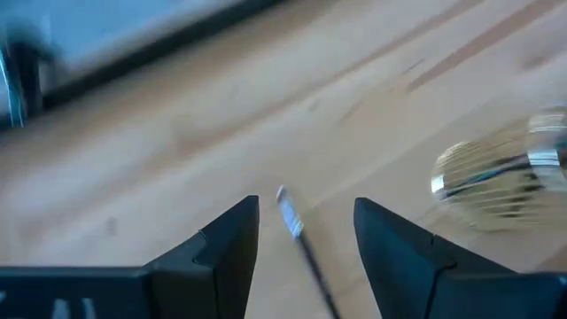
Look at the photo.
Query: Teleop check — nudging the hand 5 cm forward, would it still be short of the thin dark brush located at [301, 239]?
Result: yes
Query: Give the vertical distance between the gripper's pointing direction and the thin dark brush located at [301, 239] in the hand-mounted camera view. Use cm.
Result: down by 8.6 cm
